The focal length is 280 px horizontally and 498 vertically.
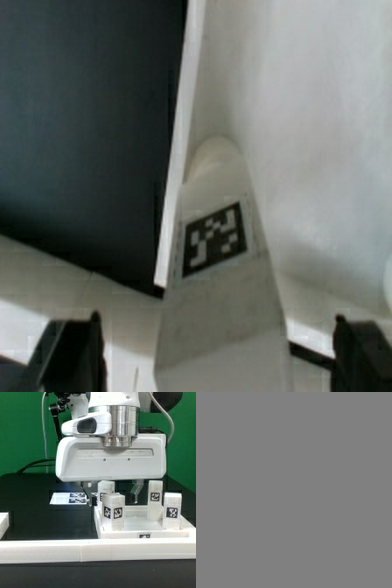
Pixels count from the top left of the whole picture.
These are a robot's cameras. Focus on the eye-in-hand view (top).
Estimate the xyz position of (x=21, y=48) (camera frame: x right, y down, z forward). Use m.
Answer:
(-0.087, -0.040, 0.136)

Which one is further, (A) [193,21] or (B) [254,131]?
(B) [254,131]

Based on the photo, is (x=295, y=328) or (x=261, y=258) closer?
(x=261, y=258)

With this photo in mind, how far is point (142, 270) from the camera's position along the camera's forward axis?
0.529 ft

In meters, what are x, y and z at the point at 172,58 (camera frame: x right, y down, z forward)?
(-0.013, -0.037, 0.135)

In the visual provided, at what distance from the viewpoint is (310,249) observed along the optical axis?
0.151m

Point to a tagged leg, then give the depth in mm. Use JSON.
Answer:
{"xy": [216, 238], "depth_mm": 86}

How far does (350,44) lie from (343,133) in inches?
0.94

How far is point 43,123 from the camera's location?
14.4 centimetres

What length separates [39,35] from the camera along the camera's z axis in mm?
135

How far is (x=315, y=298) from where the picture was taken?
5.93 inches

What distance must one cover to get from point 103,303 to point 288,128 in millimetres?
112

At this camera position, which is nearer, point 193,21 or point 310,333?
point 193,21

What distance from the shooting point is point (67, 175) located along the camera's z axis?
0.151 meters

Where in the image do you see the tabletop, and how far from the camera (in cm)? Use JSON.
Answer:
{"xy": [307, 158], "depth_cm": 14.0}

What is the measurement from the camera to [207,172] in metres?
0.117

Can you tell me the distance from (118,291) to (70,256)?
30mm

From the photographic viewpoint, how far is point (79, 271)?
6.34 inches
